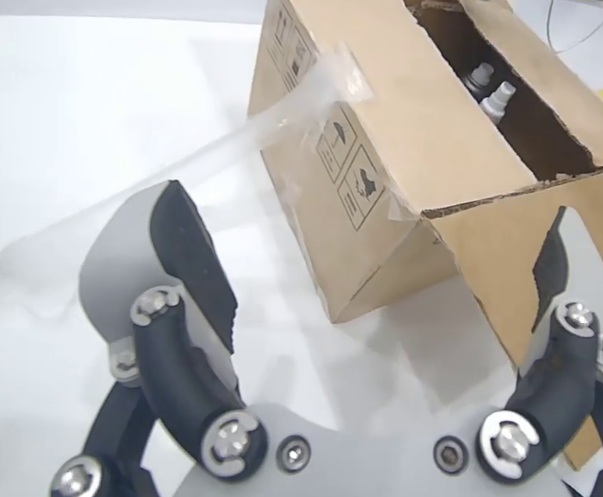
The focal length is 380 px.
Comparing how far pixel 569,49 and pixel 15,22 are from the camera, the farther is pixel 569,49.
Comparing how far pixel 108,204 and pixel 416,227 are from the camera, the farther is pixel 108,204.
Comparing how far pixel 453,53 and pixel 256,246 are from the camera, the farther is pixel 453,53.
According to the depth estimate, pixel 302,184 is 30.0 centimetres from the camera.
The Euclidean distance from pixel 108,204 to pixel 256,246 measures 12.3 centimetres.
